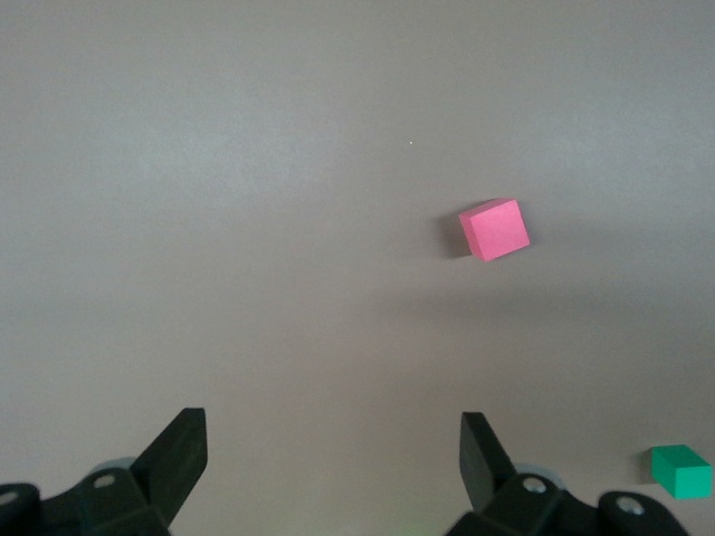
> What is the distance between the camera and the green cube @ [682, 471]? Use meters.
0.59 m
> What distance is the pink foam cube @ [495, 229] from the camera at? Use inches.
21 in
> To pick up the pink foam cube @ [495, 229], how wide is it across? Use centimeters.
7 cm
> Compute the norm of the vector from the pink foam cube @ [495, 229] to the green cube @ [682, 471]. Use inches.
17 in
